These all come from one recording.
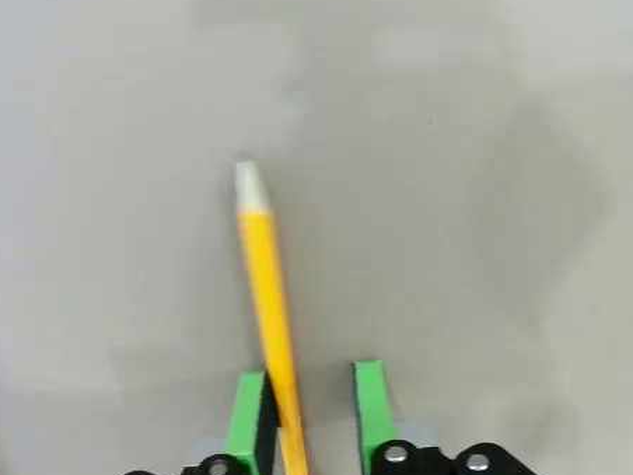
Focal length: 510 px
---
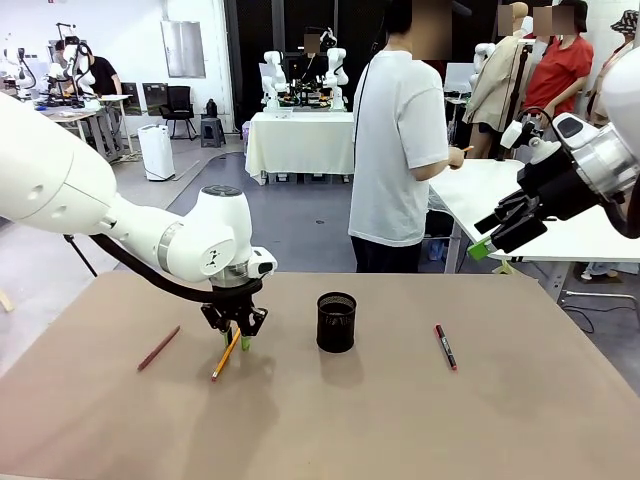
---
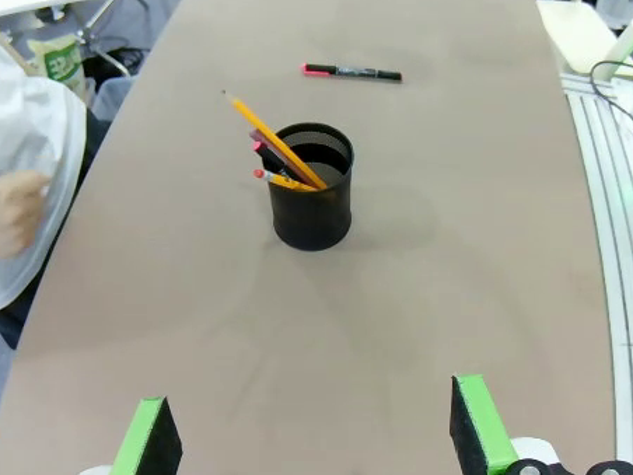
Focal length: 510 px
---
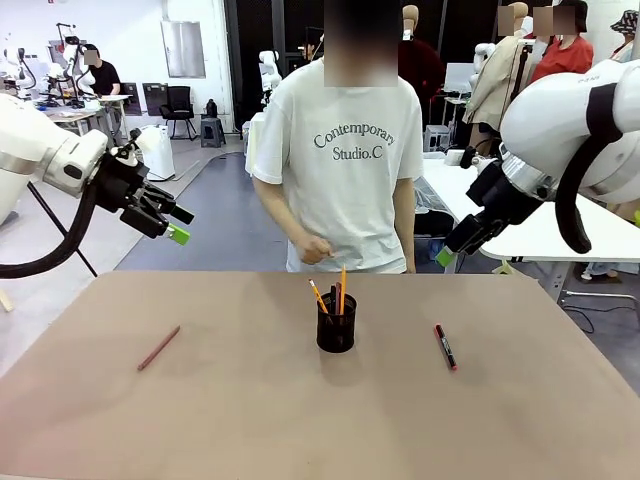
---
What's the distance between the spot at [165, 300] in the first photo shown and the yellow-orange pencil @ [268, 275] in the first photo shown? 3.6 cm
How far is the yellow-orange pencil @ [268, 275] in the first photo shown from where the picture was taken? 14.1 cm
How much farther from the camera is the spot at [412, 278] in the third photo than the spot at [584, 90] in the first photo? 36.9 cm
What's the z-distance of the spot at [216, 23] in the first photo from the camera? 12.7 cm
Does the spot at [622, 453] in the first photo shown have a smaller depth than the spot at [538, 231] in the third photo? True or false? True
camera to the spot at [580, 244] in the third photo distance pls 51.0 cm
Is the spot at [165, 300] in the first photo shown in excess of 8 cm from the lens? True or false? True
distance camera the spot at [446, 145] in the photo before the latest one 58.7 cm
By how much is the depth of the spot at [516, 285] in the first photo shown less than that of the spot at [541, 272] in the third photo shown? 34.7 cm
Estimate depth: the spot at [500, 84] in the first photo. 12.9 cm
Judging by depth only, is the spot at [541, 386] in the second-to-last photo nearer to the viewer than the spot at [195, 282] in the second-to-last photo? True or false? True
